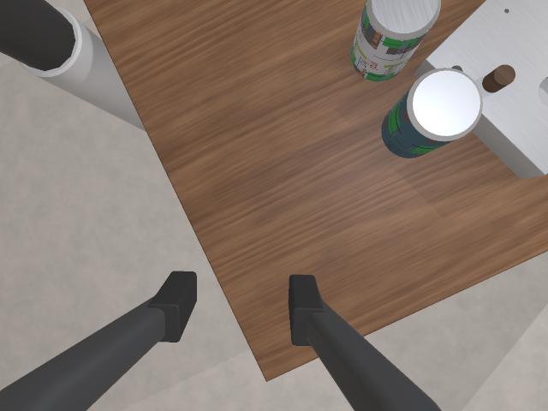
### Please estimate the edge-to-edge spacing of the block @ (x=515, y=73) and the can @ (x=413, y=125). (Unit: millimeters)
19 mm

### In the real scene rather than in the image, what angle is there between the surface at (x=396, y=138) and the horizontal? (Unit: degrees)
90 deg

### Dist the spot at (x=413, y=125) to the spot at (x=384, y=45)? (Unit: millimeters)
85 mm

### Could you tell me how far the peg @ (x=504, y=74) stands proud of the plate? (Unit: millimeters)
26 mm

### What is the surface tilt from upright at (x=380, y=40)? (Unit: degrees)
0 deg

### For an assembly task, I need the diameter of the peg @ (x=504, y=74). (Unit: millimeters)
21 mm

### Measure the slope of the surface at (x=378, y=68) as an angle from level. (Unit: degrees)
90 deg

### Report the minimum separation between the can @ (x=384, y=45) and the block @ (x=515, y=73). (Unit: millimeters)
15 mm

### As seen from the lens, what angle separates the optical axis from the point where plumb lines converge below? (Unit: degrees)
4 deg

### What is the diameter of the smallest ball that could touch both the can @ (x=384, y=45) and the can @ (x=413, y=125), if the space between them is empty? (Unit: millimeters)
33 mm

